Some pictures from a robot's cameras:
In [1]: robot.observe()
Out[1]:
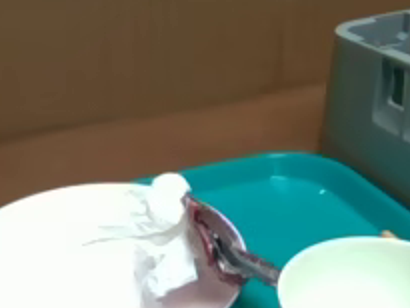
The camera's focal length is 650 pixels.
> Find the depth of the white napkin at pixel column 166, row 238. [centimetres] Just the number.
34.3
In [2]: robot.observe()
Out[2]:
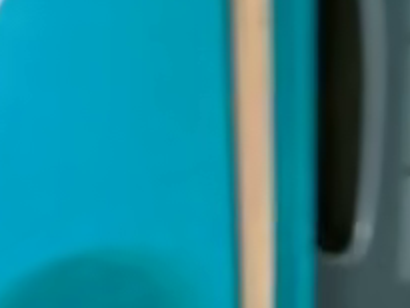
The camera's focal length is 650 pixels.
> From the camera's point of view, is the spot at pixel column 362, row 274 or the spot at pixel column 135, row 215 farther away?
spot at pixel column 362, row 274
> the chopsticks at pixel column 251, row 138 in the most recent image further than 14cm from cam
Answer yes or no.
yes
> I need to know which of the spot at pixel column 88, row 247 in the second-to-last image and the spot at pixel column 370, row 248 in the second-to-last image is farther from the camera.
spot at pixel column 88, row 247 in the second-to-last image
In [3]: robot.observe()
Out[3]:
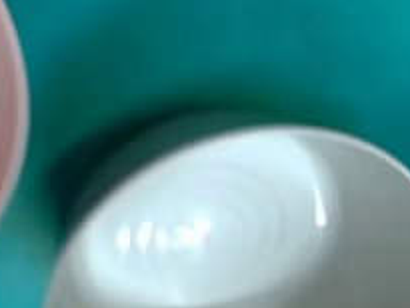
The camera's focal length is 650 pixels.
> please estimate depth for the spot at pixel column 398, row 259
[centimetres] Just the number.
21.8
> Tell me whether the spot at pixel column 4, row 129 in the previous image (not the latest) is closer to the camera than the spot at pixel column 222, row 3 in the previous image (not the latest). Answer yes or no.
yes
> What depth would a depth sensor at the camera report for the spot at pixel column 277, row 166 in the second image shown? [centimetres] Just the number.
30.1
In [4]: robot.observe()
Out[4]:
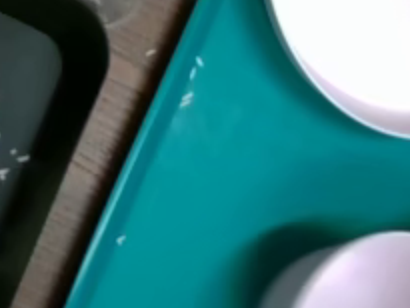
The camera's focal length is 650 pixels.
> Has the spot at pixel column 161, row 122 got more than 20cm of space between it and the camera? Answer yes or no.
yes
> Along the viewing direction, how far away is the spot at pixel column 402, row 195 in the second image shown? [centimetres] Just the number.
29.0
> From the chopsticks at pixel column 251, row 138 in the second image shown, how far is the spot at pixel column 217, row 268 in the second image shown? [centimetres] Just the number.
6.1
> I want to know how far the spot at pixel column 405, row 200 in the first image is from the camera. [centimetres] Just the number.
47.1
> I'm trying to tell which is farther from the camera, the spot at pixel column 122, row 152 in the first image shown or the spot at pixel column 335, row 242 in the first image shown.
spot at pixel column 122, row 152 in the first image shown
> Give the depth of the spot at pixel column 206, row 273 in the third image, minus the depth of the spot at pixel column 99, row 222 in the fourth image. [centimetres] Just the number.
-5.9
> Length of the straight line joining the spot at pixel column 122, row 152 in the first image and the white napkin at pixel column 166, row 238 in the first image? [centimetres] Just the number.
24.4
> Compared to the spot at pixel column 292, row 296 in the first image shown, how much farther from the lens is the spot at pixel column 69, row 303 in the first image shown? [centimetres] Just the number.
11.0
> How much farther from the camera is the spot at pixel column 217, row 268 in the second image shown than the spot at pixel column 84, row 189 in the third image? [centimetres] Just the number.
9.3
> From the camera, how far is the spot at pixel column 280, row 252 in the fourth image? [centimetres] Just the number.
35.4
